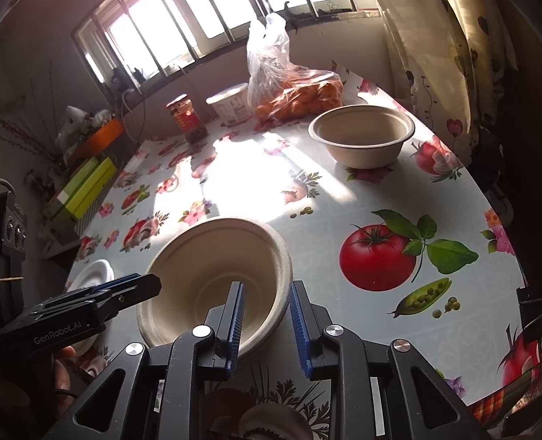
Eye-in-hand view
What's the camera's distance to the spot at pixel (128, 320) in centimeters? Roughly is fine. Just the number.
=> 22
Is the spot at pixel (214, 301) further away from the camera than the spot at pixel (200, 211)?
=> No.
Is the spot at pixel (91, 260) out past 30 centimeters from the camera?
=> Yes.
